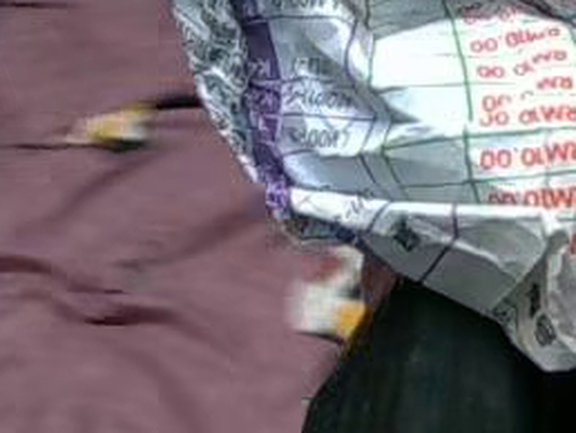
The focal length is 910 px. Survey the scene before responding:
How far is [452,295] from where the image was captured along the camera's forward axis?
6.8 centimetres

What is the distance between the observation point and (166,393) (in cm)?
57.2

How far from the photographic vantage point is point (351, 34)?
78mm

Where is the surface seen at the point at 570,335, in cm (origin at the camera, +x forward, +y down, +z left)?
(6.3, 0.8, -2.0)

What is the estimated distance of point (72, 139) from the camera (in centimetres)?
82.7

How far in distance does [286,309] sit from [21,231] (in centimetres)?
22.7

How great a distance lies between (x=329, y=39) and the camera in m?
0.08

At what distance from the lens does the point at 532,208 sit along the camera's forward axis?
6.6 centimetres

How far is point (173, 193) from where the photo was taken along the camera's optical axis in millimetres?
724

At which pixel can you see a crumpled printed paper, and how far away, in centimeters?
(512, 36), 7.8 centimeters

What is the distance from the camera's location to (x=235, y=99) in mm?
83

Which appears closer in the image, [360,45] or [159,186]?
[360,45]

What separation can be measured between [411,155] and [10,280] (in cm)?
63.7

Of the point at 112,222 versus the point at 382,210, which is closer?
the point at 382,210

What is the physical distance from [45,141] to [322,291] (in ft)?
1.09

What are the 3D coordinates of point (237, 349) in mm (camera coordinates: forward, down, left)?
(593, 82, 29)

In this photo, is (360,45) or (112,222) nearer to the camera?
(360,45)
